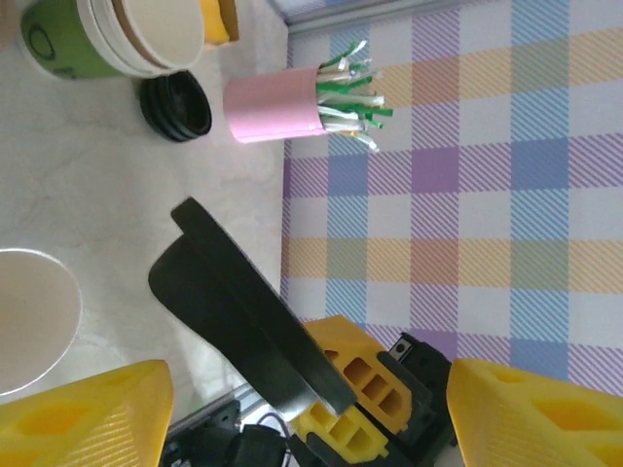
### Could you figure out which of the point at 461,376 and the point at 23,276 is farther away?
point at 23,276

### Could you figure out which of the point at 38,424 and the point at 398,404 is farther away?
point at 398,404

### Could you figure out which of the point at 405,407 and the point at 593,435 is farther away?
point at 405,407

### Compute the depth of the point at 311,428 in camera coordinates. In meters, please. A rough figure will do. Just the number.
0.16

